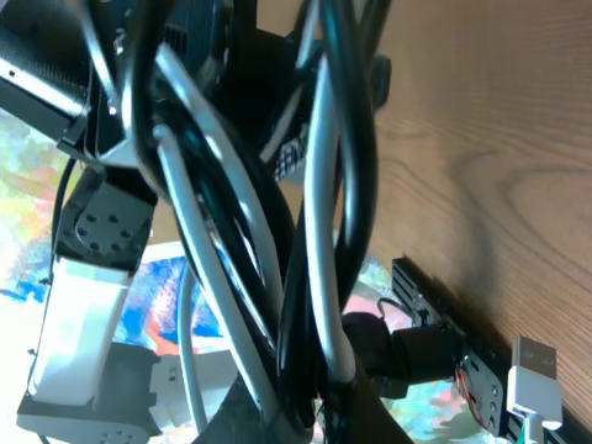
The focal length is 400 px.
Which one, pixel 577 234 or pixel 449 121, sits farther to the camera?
pixel 449 121

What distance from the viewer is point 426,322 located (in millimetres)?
516

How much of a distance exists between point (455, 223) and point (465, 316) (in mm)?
110

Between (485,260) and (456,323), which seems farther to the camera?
(456,323)

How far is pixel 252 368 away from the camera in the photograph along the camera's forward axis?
0.247 feet

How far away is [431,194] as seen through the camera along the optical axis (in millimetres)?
529

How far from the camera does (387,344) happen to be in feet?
1.48

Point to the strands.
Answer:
[268,185]

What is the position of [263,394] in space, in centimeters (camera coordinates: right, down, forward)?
(-0.6, 2.9, 6.8)

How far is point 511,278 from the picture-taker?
38.1 centimetres

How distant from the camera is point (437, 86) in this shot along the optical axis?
0.48 m

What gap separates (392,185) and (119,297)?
0.49 meters

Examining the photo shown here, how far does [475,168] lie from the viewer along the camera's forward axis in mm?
418

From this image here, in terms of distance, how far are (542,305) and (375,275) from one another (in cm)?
68.4

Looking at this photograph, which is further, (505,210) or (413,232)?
(413,232)

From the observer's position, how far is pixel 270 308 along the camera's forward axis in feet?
0.27

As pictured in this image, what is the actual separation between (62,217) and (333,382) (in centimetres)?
23.1

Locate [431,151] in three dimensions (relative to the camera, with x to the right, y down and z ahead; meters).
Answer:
(0.173, -0.091, 0.515)
